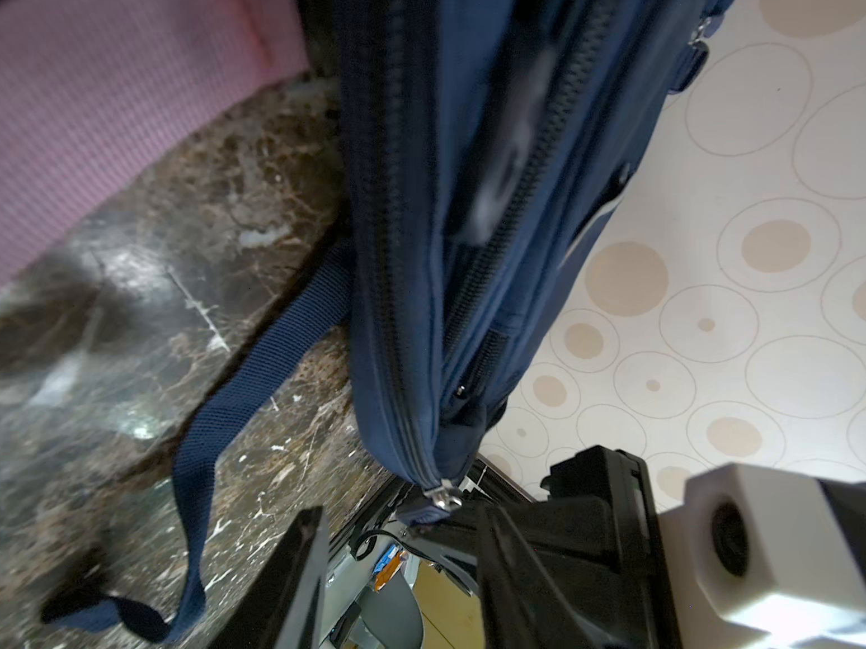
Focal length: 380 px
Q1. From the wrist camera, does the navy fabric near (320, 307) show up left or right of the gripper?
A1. Left

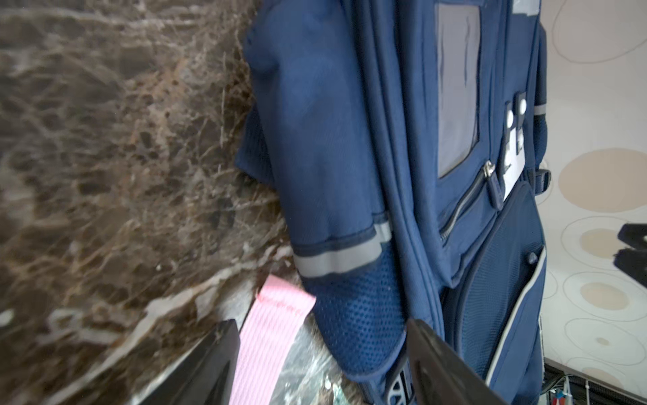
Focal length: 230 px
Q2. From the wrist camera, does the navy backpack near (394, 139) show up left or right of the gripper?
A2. Right

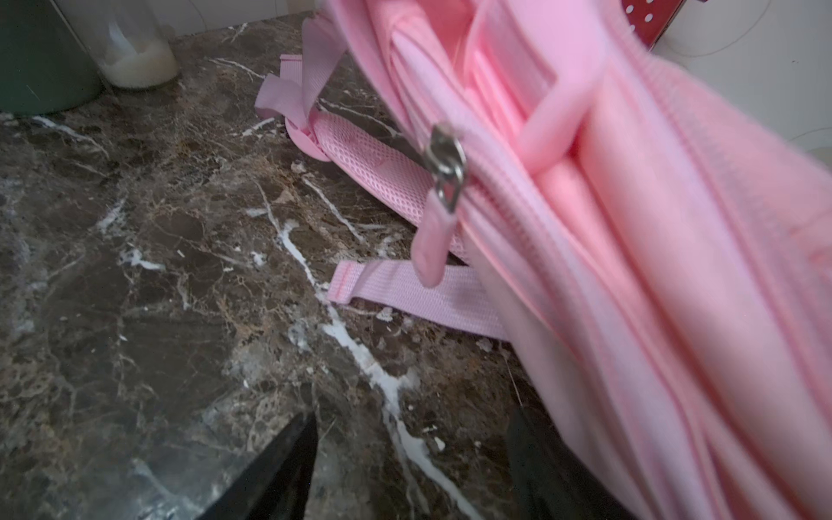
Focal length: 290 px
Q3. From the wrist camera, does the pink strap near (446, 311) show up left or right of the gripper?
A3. Right

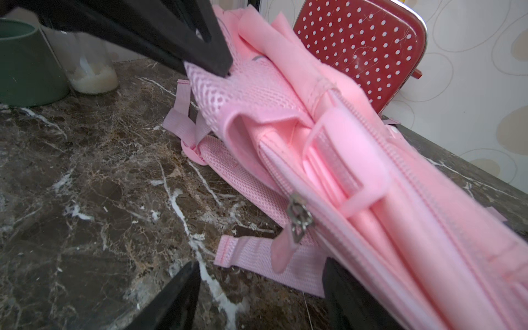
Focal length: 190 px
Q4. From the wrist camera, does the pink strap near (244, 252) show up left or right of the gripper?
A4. Left

